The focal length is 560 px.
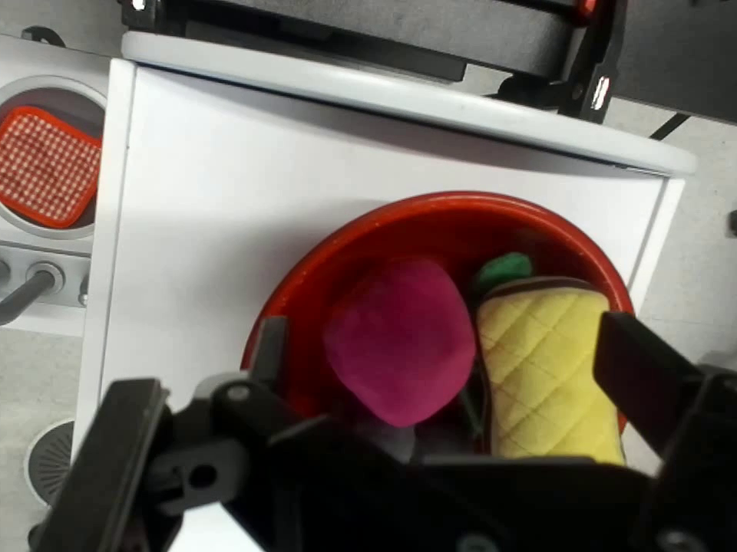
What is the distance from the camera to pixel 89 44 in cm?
92.6

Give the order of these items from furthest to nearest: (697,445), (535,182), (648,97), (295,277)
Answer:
1. (648,97)
2. (535,182)
3. (295,277)
4. (697,445)

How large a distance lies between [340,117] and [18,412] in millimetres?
1150

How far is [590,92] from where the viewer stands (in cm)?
33.7

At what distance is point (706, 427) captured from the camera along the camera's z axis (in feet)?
0.323

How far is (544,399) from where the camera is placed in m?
0.201

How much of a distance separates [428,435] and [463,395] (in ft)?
0.072

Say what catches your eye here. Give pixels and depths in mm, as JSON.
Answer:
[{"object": "yellow quilted toy", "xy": [547, 367], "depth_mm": 201}]

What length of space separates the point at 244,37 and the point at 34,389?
39.36 inches

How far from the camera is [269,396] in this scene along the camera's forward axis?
11.3 cm

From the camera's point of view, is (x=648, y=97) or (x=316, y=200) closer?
(x=316, y=200)

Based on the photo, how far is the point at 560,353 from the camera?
0.201 metres

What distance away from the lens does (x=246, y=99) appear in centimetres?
22.8

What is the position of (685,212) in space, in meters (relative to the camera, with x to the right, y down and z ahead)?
(0.680, -0.136, 1.241)

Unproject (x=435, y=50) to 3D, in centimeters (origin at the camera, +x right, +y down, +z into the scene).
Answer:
(4.2, -14.1, 35.5)

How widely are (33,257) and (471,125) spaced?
538 mm

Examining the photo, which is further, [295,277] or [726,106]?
[726,106]

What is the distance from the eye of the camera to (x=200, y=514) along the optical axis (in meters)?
0.278
